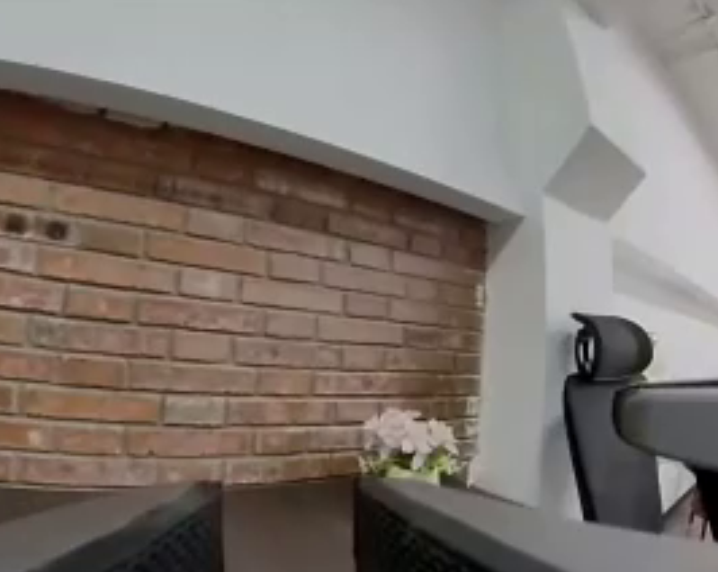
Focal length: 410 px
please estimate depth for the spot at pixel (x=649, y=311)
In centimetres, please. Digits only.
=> 185.2
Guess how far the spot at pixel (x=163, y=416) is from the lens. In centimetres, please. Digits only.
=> 65.2
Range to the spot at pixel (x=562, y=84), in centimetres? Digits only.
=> 100.6
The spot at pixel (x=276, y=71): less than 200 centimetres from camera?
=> yes
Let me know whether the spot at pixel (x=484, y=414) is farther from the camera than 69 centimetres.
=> yes
